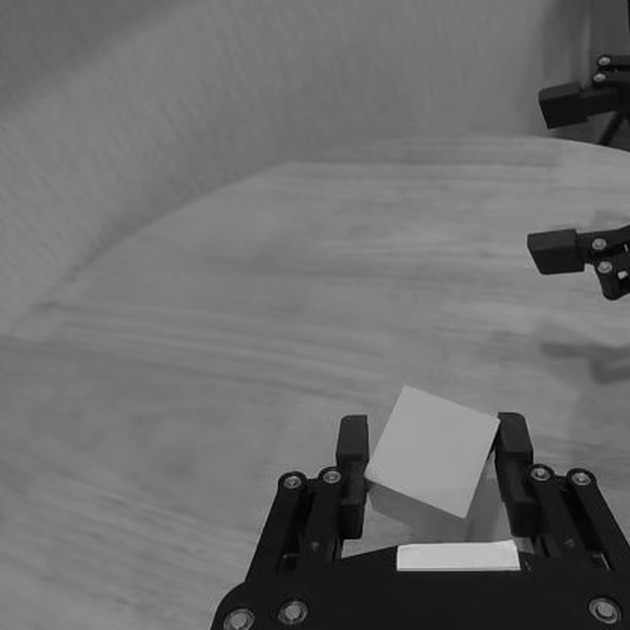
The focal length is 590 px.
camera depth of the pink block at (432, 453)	16.3 centimetres
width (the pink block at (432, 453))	2.9 centimetres
